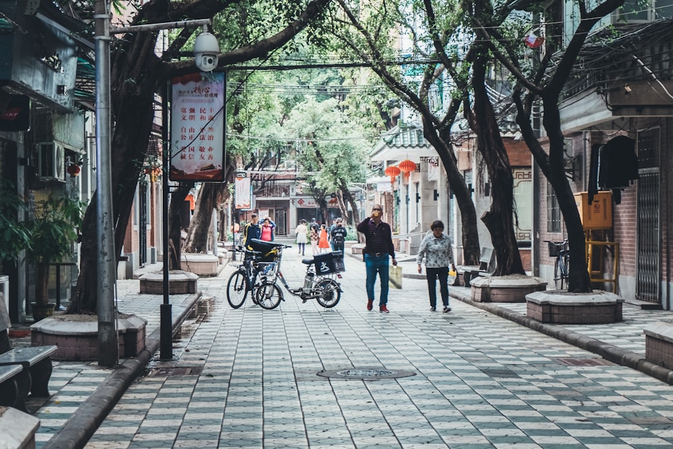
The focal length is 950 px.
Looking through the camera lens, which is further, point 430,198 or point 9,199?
point 430,198

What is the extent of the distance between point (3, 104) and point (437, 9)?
12.6m

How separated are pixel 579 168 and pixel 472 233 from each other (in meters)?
3.07

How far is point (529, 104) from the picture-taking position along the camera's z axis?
1806 centimetres

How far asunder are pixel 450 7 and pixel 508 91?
26.7ft

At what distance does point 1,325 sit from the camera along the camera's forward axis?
27.2ft

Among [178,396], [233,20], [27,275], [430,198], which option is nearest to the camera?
[178,396]

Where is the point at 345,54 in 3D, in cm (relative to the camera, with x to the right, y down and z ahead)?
(22, -407, 2280)

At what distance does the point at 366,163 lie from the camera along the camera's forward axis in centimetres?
6069

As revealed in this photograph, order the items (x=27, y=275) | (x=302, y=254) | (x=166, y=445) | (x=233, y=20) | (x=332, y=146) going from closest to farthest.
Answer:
(x=166, y=445) < (x=27, y=275) < (x=233, y=20) < (x=302, y=254) < (x=332, y=146)

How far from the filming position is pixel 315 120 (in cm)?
5809

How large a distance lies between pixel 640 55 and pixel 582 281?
4.06 meters

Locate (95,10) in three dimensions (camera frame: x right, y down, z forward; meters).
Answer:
(-2.64, -2.34, 10.46)

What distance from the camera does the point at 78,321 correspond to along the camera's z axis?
11078 mm

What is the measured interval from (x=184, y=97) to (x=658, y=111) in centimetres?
836

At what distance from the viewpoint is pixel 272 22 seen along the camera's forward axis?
14.1 meters

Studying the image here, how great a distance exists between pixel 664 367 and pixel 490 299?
922 cm

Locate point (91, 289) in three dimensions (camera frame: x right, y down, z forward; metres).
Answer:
(-2.90, 0.77, 11.34)

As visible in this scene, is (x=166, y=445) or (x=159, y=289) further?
(x=159, y=289)

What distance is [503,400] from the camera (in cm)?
886

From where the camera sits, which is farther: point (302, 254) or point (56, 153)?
point (302, 254)

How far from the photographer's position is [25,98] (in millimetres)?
13102

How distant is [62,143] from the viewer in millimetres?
18484
